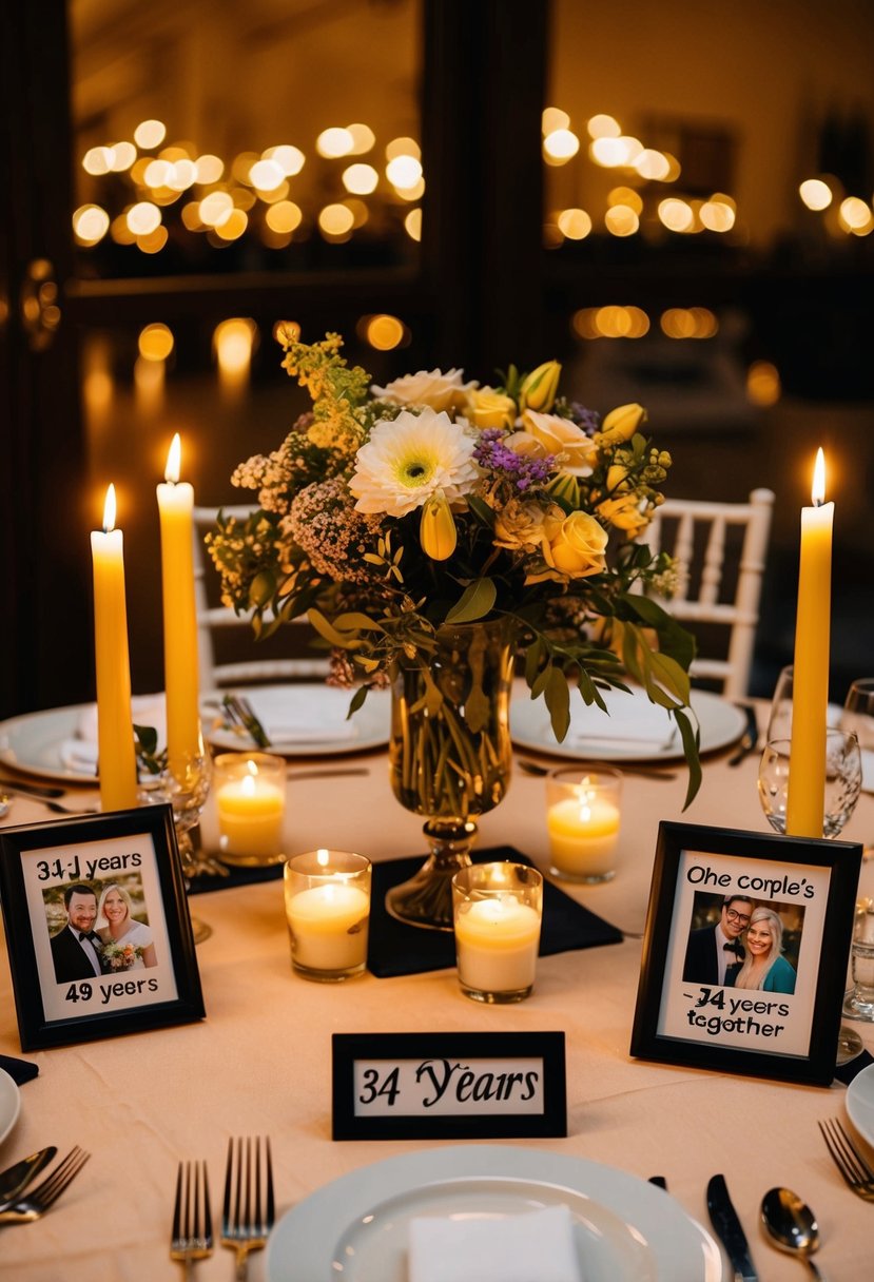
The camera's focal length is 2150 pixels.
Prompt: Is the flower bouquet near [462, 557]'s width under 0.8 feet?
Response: Nope.

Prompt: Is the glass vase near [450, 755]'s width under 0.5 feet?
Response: Yep.

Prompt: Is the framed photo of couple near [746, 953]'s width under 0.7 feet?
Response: Yep.

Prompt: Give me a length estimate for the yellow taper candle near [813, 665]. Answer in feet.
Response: 0.8 feet.

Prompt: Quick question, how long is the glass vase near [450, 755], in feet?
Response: 0.7 feet.

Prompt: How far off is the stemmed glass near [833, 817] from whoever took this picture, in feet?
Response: 4.8 feet.

